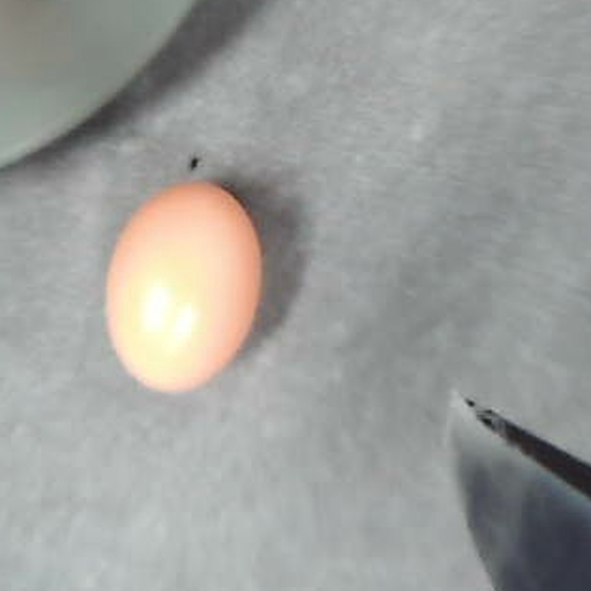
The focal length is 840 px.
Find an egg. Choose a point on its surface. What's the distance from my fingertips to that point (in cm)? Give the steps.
Where the fingertips would meet: at (175, 417), depth ~ 13.4 cm
Egg: at (184, 274), depth ~ 22.3 cm
Forward = object depth - fingertip depth = 22.3 - 13.4 = 8.9 cm
Right of the fingertips ~ 0.2 cm
Down from the fingertips ~ -2.0 cm
Straight-line distance = sqrt(forward**2 + right**2 + down**2) = sqrt(8.9**2 + 0.2**2 + (-2.0)**2) = 9.1 cm
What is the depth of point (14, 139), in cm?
23.7
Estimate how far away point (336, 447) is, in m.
0.243
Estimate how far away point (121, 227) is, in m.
0.270
